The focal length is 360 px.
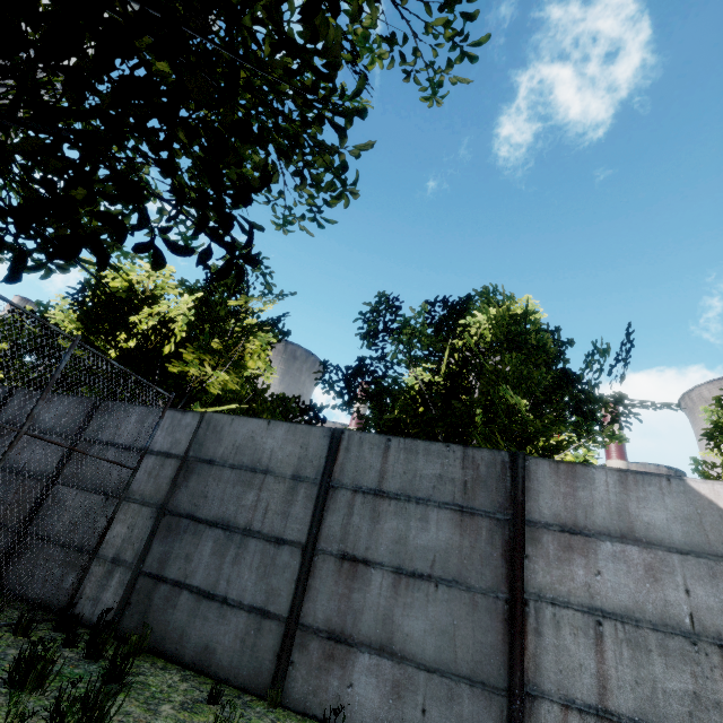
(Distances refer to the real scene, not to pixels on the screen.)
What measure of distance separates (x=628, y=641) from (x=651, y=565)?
3.04 ft

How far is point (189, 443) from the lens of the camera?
22.9 feet

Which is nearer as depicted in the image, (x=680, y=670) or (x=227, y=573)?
(x=680, y=670)

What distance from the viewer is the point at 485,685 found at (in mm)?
4312

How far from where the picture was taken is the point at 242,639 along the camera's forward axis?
5.14 metres

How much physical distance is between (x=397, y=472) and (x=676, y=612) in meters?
3.67

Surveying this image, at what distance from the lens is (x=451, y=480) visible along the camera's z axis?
545cm

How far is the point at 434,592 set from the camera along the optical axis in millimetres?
4855

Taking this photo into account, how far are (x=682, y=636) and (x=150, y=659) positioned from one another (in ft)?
22.6

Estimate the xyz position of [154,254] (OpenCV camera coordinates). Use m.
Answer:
(-1.39, -0.72, 2.43)

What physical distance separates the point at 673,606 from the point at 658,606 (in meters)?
0.17

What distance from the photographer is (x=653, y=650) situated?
13.7 feet

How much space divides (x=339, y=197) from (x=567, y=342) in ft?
33.5

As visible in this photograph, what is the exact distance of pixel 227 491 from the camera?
6.23 meters

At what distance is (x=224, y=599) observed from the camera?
5445 mm

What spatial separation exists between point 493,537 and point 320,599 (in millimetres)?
2591

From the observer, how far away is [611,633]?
4.31 metres

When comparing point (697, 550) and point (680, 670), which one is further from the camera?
point (697, 550)

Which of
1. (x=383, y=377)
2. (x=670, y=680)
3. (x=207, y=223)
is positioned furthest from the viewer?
(x=383, y=377)

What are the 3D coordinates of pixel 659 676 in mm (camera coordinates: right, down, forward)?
(3336, 3525, 4051)

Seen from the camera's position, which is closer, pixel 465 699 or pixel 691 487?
pixel 465 699

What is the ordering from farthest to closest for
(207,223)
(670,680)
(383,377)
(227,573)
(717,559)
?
(383,377) > (227,573) > (717,559) > (670,680) > (207,223)

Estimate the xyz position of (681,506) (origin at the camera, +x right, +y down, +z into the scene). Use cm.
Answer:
(422, 191, 476)
